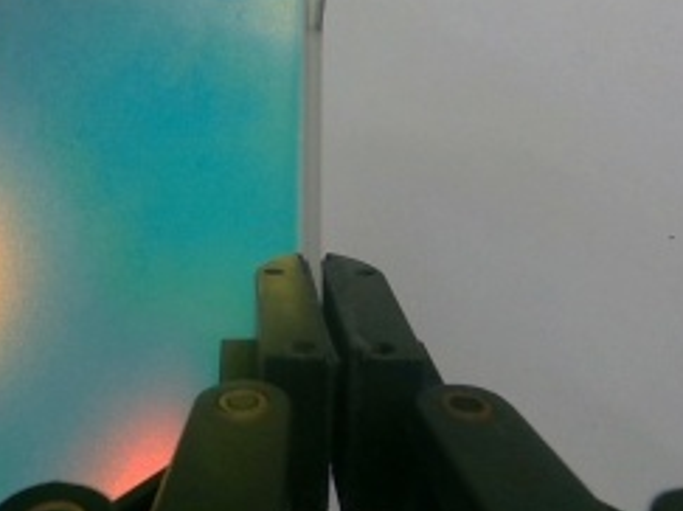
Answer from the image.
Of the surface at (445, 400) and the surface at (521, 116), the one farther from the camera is the surface at (521, 116).
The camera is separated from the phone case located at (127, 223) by 3.9 inches.
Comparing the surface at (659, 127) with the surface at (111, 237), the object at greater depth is the surface at (659, 127).
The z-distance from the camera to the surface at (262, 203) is 4.3 inches.
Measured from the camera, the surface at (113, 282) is 3.8 inches away.
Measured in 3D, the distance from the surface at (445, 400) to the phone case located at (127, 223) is 2.3 inches.
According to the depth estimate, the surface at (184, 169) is 4.1 inches from the camera.
